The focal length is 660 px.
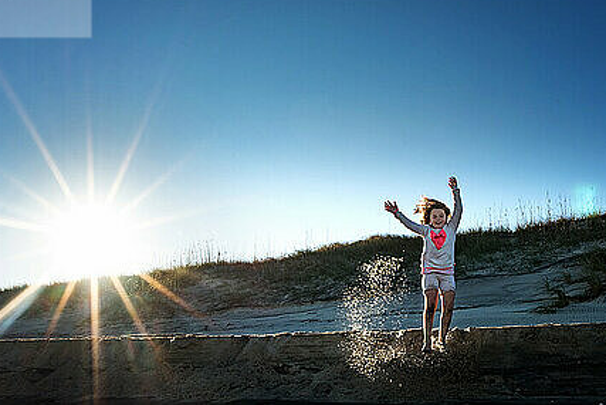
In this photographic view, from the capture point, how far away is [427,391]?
186 inches

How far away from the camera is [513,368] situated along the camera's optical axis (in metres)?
4.65

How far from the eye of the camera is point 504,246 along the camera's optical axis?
14.0 meters

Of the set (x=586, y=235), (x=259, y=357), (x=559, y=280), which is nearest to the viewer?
(x=259, y=357)

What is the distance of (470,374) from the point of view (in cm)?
473

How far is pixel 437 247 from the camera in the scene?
4883 millimetres

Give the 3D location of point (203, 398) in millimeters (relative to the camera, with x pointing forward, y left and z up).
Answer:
(5091, 770, -1519)

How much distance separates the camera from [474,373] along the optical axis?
4.73 meters

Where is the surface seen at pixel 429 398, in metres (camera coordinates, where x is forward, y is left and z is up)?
(4.64, -0.89, -1.38)

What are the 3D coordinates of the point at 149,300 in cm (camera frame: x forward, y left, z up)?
(1454, 338, -216)

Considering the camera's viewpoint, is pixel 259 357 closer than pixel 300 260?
Yes

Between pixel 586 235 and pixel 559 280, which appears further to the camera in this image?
pixel 586 235

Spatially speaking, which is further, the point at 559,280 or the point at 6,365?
the point at 559,280

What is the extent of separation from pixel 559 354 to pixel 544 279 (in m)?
7.02

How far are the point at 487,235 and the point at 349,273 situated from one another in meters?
3.39

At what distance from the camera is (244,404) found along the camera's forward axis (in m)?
4.80

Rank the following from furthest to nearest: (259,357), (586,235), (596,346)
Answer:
(586,235)
(259,357)
(596,346)

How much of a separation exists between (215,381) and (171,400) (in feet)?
1.20

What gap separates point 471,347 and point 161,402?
2378 millimetres

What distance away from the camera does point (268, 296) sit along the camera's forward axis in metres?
13.7

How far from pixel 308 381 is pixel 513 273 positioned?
836cm

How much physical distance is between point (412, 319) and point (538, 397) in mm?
5465

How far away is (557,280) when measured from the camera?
35.3 feet
